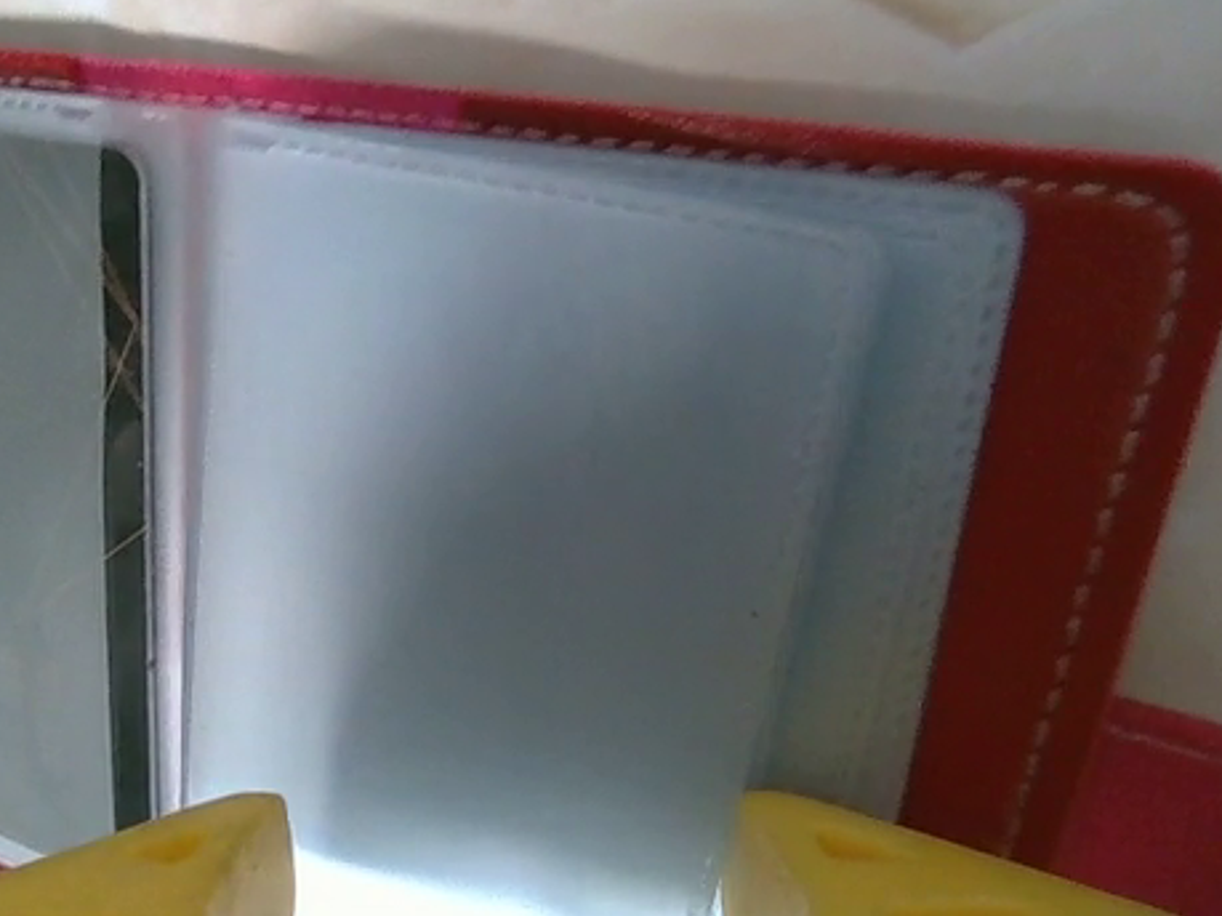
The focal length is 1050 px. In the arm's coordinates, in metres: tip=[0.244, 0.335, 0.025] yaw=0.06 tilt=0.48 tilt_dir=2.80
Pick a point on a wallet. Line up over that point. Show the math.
Wallet: at (496, 477)
Spot straight below the gripper: (543, 796)
Gap right in the picture ≈ -0.004 m
Gap up in the picture ≈ 0.031 m
Picture right, in the arm's axes = (cos(yaw), sin(yaw)) = (cos(0.06), sin(0.06)) = (0.998, 0.060)
Picture up, in the arm's axes = (-sin(yaw), cos(yaw)) = (-0.060, 0.998)
Move = gap right × picture right + gap up × picture up = -0.004 × (0.998, 0.060) + 0.031 × (-0.060, 0.998) = (-0.006, 0.031) m
Goal = tip + move = (0.244, 0.335) + (-0.006, 0.031) = (0.238, 0.366) m
Distance to move = √((-0.006)² + 0.031²) = 0.032 m
Lined up before the move (within 0.02 m)? 0.032 ≥ 0.02, so no
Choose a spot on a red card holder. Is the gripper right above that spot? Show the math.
Red card holder: at (1135, 238)
Spot straight below the gripper: (543, 796)
Gap right in the picture ≈ 0.042 m
Gap up in the picture ≈ 0.054 m
Picture right, in the arm's axes = (cos(yaw), sin(yaw)) = (cos(0.06), sin(0.06)) = (0.998, 0.060)
Picture up, in the arm's axes = (-sin(yaw), cos(yaw)) = (-0.060, 0.998)
Move = gap right × picture right + gap up × picture up = 0.042 × (0.998, 0.060) + 0.054 × (-0.060, 0.998) = (0.039, 0.056) m
Goal = tip + move = (0.244, 0.335) + (0.039, 0.056) = (0.283, 0.391) m
Distance to move = √(0.039² + 0.056²) = 0.068 m
Lined up (within 0.02 m)? 0.068 ≥ 0.02, so no
